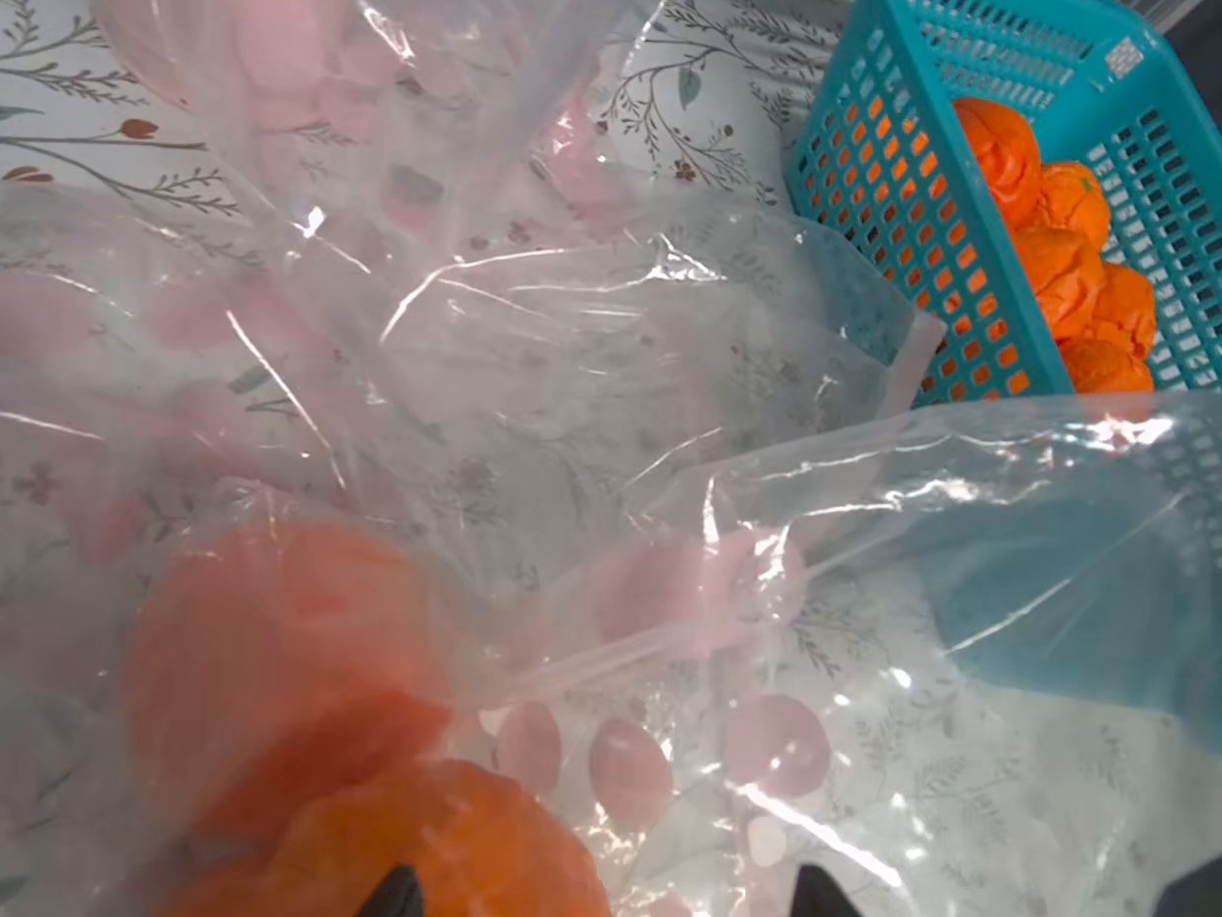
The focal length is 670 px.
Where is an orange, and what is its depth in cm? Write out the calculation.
Pixel: (1002, 139)
Endpoints: (986, 102), (1031, 212)
Size in pixels = sqrt((1031 - 986)^2 + (212 - 102)^2) = 119 px
Real size: about 6.1 cm
Distance = focal length * real size / size in pixels = 670 * 6.1 / 119 = 34.3 cm
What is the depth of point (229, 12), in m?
0.213
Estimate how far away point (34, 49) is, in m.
0.230
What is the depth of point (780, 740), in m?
0.266
